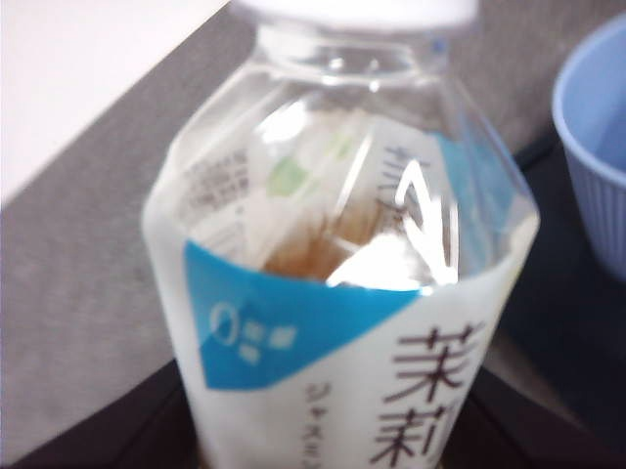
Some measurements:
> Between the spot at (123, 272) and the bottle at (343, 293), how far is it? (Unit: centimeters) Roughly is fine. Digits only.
40
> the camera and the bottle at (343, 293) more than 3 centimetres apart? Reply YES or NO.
YES.
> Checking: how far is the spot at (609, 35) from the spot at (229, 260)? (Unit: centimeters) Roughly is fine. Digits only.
16
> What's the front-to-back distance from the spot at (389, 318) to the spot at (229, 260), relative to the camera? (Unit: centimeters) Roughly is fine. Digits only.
10
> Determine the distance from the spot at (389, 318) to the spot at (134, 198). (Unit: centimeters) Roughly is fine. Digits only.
45
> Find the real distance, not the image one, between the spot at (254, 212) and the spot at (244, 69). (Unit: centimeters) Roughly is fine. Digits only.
31
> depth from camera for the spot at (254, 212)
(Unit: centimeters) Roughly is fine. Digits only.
20
